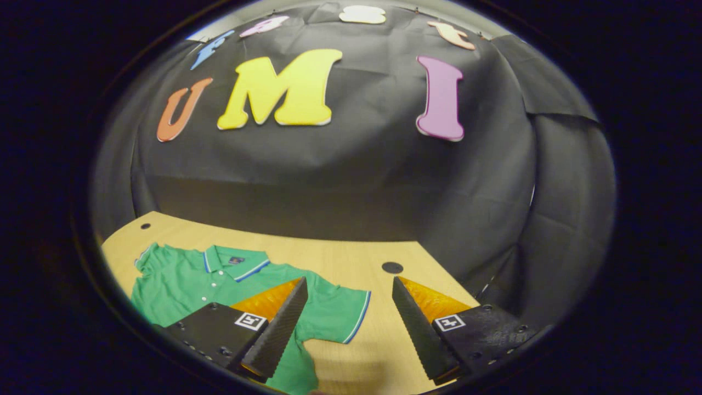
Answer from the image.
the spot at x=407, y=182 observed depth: 45.6 cm
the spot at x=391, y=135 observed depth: 40.5 cm
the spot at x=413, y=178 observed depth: 45.1 cm
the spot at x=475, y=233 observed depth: 47.5 cm
